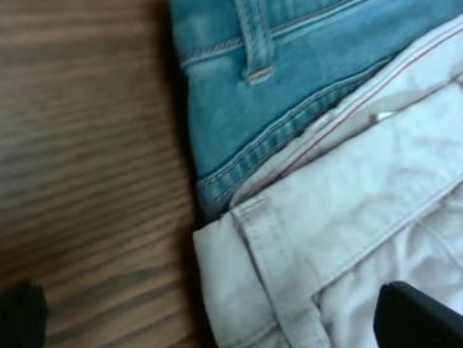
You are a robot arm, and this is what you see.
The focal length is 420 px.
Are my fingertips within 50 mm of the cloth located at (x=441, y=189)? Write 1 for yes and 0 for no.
0
